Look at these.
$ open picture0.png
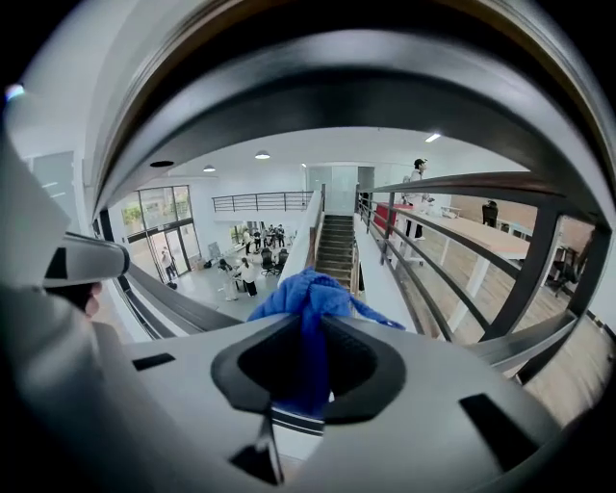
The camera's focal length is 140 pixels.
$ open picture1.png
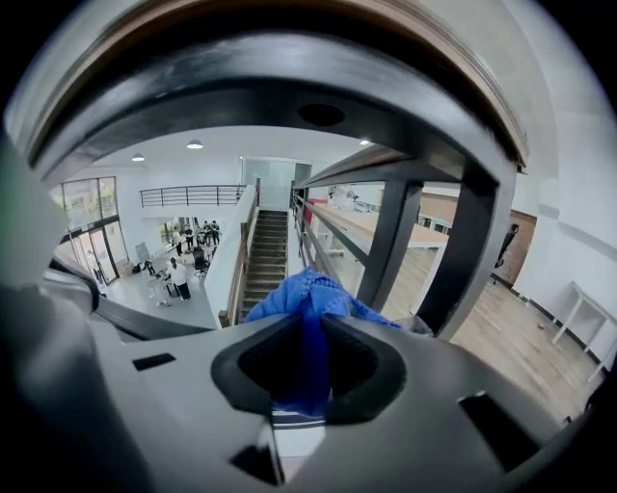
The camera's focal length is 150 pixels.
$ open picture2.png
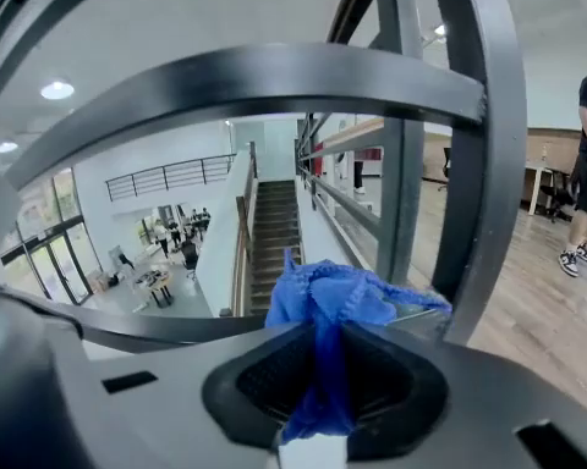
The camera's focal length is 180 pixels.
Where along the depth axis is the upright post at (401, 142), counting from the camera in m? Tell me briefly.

Relative to the camera, the upright post at (401, 142) sits at a depth of 0.21 meters.

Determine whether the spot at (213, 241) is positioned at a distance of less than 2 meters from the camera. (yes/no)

No.

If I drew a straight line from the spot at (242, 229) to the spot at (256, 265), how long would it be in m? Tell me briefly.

A string stretched from the spot at (242, 229) to the spot at (256, 265) would measure 0.90 meters.

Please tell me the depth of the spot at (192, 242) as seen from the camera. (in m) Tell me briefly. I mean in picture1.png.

The spot at (192, 242) sits 7.64 meters from the camera.

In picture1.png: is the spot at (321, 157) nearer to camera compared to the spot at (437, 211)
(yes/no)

No.

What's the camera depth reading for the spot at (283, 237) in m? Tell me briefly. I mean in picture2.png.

Measured from the camera, the spot at (283, 237) is 4.71 meters away.

